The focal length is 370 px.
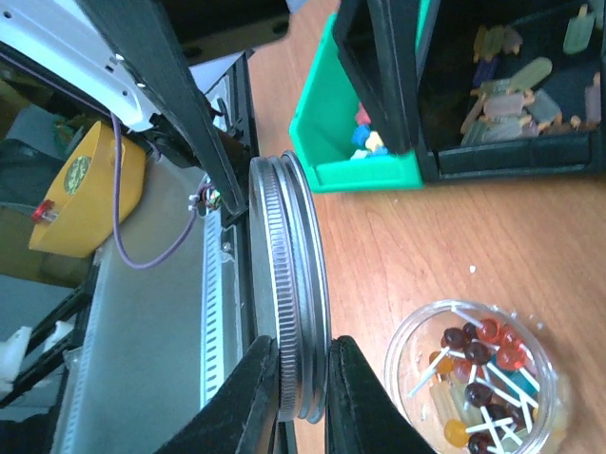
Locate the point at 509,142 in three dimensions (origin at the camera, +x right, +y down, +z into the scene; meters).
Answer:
(0.131, -0.054, 0.235)

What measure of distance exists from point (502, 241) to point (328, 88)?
0.714ft

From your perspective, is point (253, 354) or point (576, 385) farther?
point (576, 385)

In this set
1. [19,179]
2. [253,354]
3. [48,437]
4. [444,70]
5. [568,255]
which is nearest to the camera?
[253,354]

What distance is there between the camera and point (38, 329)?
85.1 centimetres

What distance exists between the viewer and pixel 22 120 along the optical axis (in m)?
3.086

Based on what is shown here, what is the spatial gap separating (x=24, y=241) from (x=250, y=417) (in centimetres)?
372.9

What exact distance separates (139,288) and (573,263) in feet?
1.959

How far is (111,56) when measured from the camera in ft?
1.255

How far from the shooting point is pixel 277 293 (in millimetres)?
87

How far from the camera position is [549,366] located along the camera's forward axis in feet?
0.578

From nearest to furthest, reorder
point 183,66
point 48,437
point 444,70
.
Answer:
point 183,66 → point 444,70 → point 48,437

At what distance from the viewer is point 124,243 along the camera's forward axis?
0.753 metres

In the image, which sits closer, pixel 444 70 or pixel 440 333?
pixel 440 333

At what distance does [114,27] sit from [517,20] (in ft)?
1.115

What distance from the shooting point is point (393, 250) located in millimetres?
317

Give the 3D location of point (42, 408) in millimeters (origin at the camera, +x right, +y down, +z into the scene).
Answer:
(-551, 385, 781)

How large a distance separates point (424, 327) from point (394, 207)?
110 millimetres

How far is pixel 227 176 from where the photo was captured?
0.123 meters

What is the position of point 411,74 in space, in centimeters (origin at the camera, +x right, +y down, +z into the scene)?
(3.7, -5.2, 12.5)

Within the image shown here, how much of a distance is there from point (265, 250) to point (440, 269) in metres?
0.220

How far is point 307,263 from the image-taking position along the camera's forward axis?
9.1 cm

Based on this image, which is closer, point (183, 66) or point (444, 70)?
point (183, 66)
